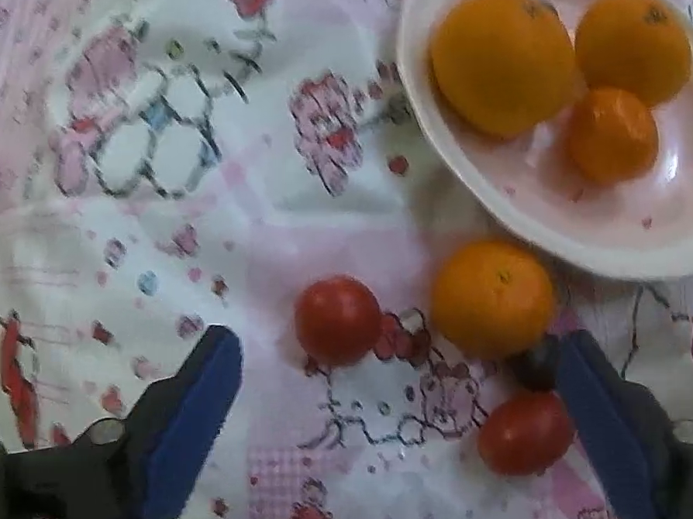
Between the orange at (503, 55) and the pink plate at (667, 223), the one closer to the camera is the orange.
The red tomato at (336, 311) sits 0.156 m from the camera.
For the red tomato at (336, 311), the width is 0.029 m.
